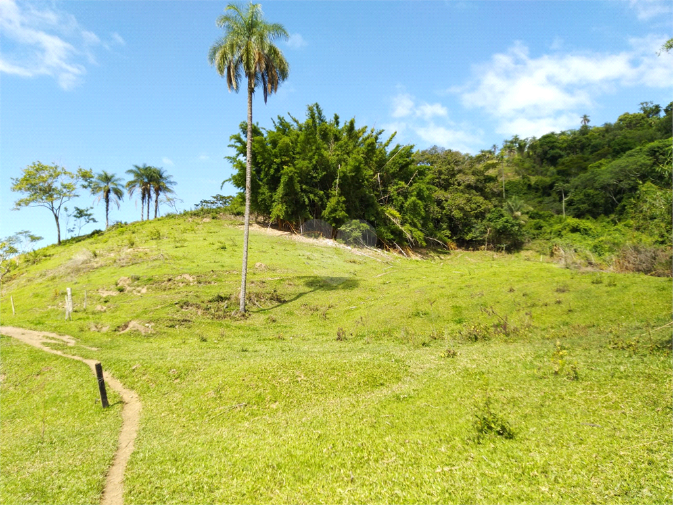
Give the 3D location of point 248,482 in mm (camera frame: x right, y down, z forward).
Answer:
(-1421, 3731, 5629)

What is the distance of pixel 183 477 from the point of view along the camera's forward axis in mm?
6117

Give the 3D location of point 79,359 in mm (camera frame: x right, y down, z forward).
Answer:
(-9993, 4159, 13531)

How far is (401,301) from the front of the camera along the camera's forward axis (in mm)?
18859

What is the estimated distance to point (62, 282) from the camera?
26.6 meters

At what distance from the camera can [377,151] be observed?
44.8 m

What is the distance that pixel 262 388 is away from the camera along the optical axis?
9.84 meters

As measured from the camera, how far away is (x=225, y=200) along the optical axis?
52.9 metres

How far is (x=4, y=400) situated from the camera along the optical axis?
11.2 meters

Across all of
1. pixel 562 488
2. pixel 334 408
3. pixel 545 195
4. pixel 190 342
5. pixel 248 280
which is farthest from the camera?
pixel 545 195

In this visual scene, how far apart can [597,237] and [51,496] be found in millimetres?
56982

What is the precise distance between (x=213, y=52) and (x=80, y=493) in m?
20.4

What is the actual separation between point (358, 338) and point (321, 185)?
95.1 feet

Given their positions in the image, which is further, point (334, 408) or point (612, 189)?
point (612, 189)

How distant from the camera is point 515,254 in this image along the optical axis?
153ft

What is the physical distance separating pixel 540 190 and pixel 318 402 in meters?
82.8

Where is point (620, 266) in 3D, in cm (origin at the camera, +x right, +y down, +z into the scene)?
(1649, 82, 2020)

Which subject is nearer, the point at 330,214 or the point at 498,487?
the point at 498,487

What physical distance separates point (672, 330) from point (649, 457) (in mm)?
7675

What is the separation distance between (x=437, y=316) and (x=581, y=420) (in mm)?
10073

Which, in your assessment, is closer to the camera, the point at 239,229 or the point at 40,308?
the point at 40,308

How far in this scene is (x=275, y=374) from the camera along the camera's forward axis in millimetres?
10531

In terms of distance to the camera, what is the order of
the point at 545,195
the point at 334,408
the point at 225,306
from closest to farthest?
the point at 334,408 < the point at 225,306 < the point at 545,195
